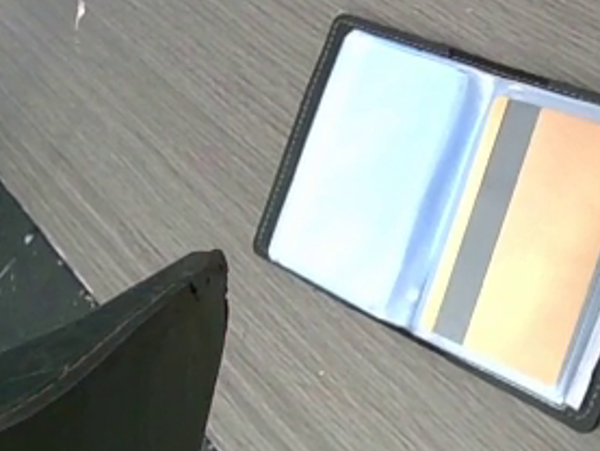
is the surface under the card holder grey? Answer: Yes, it's a grey surface with a streaky wood-like grain.
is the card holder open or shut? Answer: Open, lying flat
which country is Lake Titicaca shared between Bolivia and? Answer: Lake Titicaca is shared between Bolivia and Peru.
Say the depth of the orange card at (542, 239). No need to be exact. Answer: 27 cm
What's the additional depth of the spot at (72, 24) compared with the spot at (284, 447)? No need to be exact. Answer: 11 cm
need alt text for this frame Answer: A card holder with clear plastic sleeves lies on a grey wood-grain surface, with a dark gripper part at the lower left.
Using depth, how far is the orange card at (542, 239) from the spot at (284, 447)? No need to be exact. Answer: 14 cm
